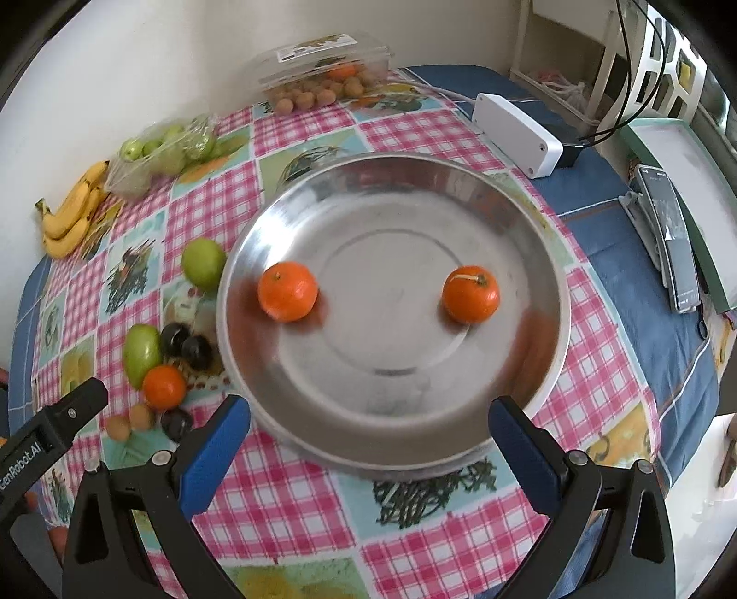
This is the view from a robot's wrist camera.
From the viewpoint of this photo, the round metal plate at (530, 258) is 177 millimetres away.
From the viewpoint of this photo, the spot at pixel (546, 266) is 163 millimetres away.
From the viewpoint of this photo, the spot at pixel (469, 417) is 156 millimetres away.
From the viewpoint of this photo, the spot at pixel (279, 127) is 292 millimetres away.
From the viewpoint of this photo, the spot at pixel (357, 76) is 275 millimetres away.
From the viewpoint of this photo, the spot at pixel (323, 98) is 296 millimetres away.
